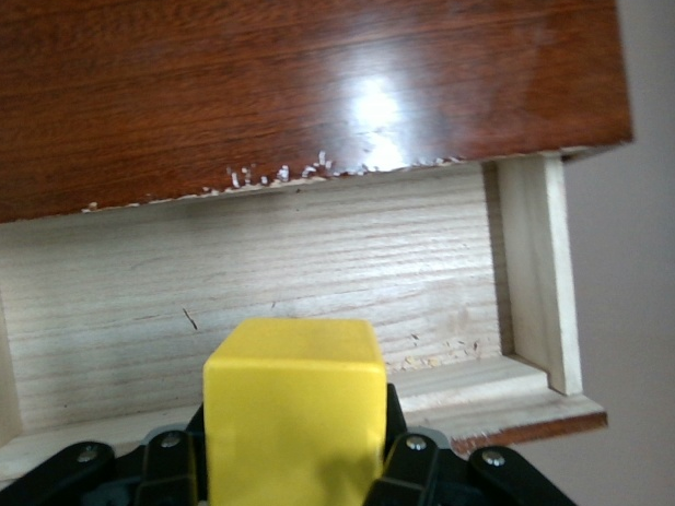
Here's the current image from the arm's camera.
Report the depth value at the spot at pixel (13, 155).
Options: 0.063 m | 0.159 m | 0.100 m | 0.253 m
0.159 m
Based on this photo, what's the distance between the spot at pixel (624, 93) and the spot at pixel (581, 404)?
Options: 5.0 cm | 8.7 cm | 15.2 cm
15.2 cm
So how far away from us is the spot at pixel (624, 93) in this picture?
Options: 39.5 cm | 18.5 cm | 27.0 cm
18.5 cm
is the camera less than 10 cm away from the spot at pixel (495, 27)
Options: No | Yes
No
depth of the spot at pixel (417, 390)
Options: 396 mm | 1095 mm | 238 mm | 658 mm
238 mm
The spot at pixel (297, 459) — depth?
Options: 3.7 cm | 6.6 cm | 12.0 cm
12.0 cm
